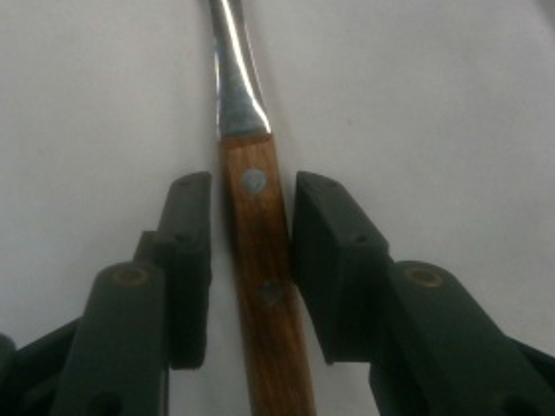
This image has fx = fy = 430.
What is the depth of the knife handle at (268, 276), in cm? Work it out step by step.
Physical span ≈ 1.1 cm
Opposite edges: (236, 281), (289, 273)
Apparent span = sqrt((289 - 236)^2 + (281 - 273)^2) = 54 px
Distance = focal length * physical span / apparent span = 430 * 1.1 / 54 = 8.8 cm
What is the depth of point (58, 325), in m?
0.115
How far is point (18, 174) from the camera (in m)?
0.113
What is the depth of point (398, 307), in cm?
5.8
